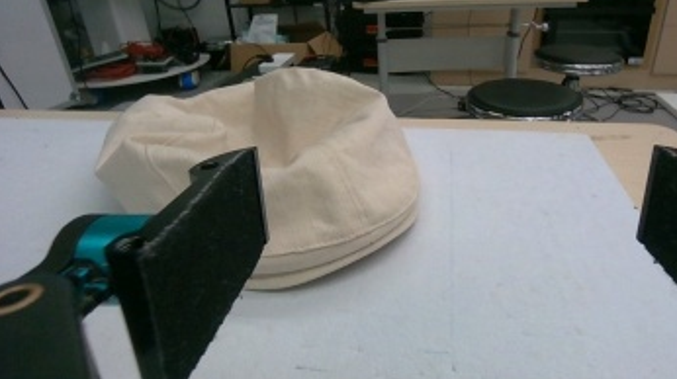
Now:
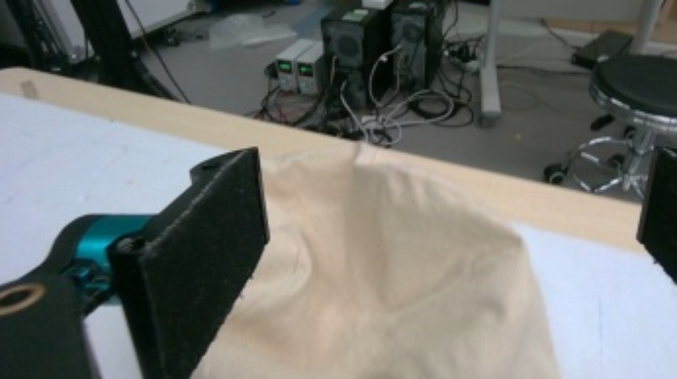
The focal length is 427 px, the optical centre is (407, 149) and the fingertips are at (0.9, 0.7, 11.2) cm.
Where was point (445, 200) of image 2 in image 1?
[324, 77]
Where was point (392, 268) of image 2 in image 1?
[291, 135]
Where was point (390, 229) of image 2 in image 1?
[287, 108]
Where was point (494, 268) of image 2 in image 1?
[366, 115]
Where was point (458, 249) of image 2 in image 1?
[338, 110]
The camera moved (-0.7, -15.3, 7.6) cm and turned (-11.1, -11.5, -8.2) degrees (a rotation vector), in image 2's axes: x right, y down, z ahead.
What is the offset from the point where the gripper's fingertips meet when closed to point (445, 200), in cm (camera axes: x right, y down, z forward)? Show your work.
In image 1: (324, 77)
Lens distortion: small
Corrected for the turn = (324, 77) rotated by (11.1, 11.5, 8.2) degrees = (426, -16)
Parallax in y = -16 - 200 = -216 px
Pixels from centre = -16 - 149 = -165 px
Depth = (focal length · move down - pixels from centre · move ahead) / parallax = (427 · (-15.3) - (-165) · 7.6) / (-216) = (-6533.1 - (-1254)) / (-216) = -5279.1 / (-216) = 24.4 cm
Right of the camera = (x - centre x) · depth / focal length = (445 - 407) · 24.4 / 427 = 2.2 cm
Down from the camera = (y - centre y) · depth / focal length = (200 - 149) · 24.4 / 427 = 2.9 cm
From the fingertips = (right, down, depth) - fingertips = (2.2, 2.9, 24.4) - (0.9, 0.7, 11.2) = (1.3, 2.2, 13.2) cm
If I closed now, would that point be between the fingertips? no
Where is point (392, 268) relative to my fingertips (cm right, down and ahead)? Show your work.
In image 1: (291, 135)
Lens distortion: small
Corrected for the turn = (291, 135) rotated by (11.1, 11.5, 8.2) degrees = (386, 42)
Parallax in y = 42 - 268 = -226 px
Pixels from centre = 42 - 149 = -107 px
Depth = (focal length · move down - pixels from centre · move ahead) / parallax = (427 · (-15.3) - (-107) · 7.6) / (-226) = (-6533.1 - (-813.2)) / (-226) = -5719.9 / (-226) = 25.3 cm
Right of the camera = (x - centre x) · depth / focal length = (392 - 407) · 25.3 / 427 = -0.9 cm
Down from the camera = (y - centre y) · depth / focal length = (268 - 149) · 25.3 / 427 = 7.1 cm
From the fingertips = (right, down, depth) - fingertips = (-0.9, 7.1, 25.3) - (0.9, 0.7, 11.2) = (-1.8, 6.4, 14.1) cm
If I closed now, would that point be between the fingertips? no
